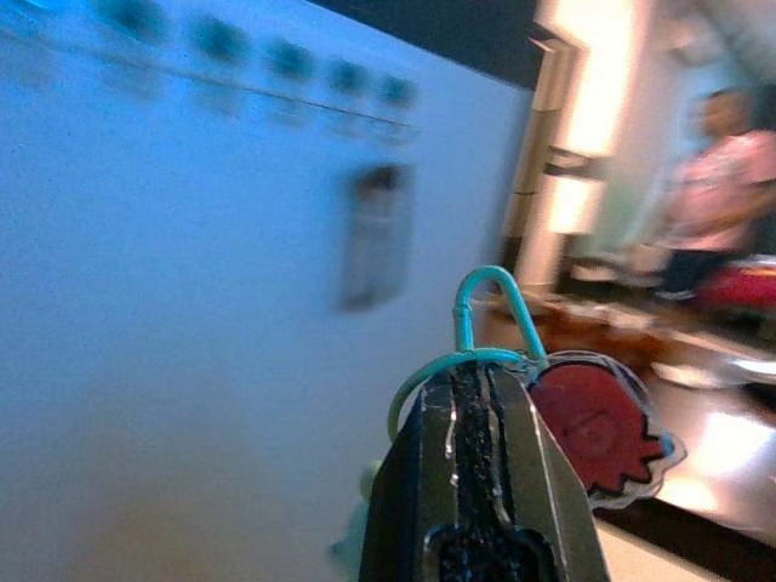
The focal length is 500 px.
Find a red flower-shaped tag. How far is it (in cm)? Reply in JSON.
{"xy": [594, 427], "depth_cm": 10.7}
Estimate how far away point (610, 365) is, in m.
0.111
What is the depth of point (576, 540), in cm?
6.4
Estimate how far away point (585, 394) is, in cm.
10.9
